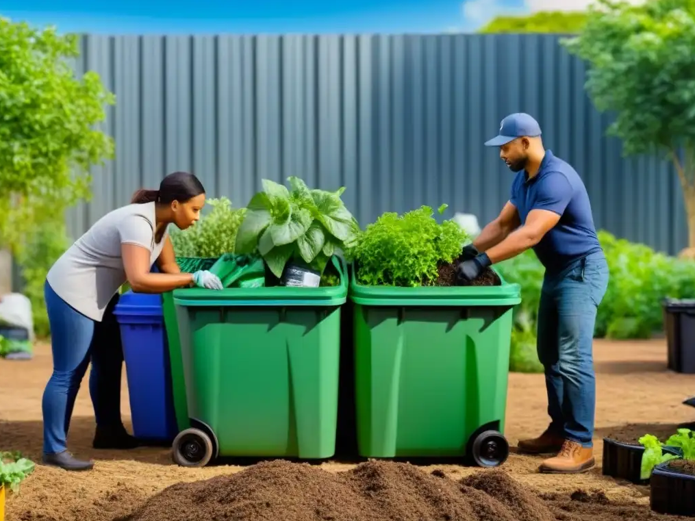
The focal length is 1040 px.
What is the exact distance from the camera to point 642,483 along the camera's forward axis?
4.98 meters

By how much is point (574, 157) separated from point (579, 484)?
27.5 ft

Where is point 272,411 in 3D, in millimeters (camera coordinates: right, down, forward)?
(-379, 769, 5304)

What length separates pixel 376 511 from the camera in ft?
13.1

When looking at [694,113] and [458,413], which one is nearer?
[458,413]

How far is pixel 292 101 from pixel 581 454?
8.21 meters

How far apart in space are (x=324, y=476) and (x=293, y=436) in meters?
1.16

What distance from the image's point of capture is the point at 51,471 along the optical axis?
496 centimetres

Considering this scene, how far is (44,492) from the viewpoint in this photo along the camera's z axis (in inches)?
181

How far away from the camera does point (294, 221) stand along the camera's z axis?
17.8 ft

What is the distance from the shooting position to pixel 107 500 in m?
4.49

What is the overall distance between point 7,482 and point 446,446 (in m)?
2.21

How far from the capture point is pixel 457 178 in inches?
503

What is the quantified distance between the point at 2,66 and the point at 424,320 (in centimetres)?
590

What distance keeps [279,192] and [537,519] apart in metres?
2.34

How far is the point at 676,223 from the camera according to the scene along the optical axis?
13.0 meters

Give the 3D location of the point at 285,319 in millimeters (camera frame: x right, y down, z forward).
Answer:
(-309, 295, 5230)

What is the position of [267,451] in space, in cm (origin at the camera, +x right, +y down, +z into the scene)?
(-41, 98, 537)

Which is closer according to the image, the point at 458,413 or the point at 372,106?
the point at 458,413

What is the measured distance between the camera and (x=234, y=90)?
501 inches

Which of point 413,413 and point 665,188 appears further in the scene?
point 665,188
